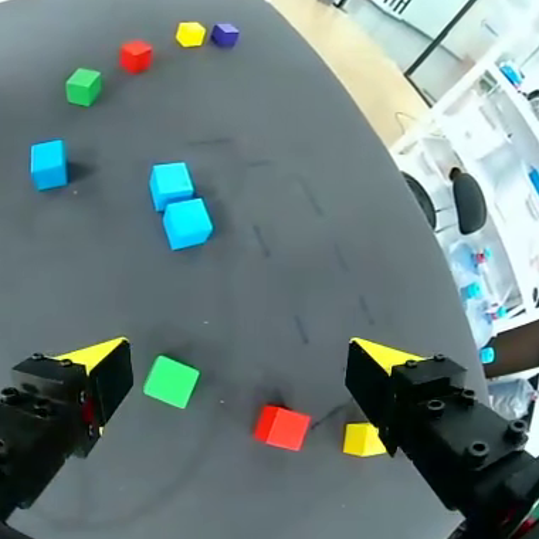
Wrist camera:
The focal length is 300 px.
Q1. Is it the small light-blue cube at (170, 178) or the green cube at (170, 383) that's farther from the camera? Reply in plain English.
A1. The small light-blue cube, it's more distant.

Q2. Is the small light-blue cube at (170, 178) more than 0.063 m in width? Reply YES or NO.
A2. NO

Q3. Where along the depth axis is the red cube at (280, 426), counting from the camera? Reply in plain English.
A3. It's roughly 0.190 m from the lens.

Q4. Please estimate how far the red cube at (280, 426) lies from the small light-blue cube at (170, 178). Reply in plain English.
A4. Somewhere around 0.216 m.

